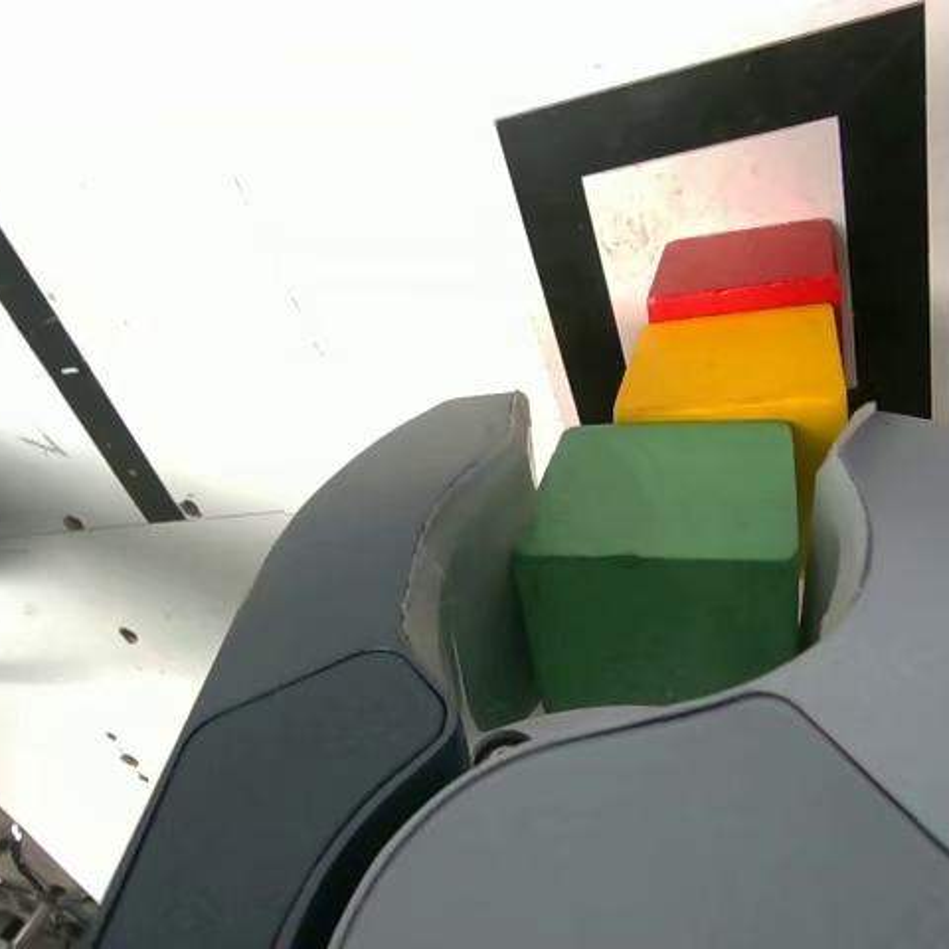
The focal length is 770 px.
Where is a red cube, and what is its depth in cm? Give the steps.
Location: (781, 265)
Opposite edges: (657, 273), (837, 273)
Size in pixels = 837 - 657 = 180 px
Physical size ≈ 4.0 cm
Distance from the camera = focal length × physical size / size in pixels = 770 × 4.0 / 180 = 17.1 cm
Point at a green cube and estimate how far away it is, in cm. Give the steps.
Location: (659, 548)
Opposite edges: (516, 571), (797, 557)
Size in pixels = √((797 - 516)² + (571 - 557)²) = 281 px
Physical size ≈ 3.8 cm
Distance from the camera = focal length × physical size / size in pixels = 770 × 3.8 / 281 = 10.4 cm
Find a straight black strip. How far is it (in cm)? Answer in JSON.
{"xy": [117, 455], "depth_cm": 29.5}
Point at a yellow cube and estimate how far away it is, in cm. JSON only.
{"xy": [768, 364], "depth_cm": 14.2}
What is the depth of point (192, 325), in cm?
25.1
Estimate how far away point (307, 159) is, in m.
0.21
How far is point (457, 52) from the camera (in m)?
0.19
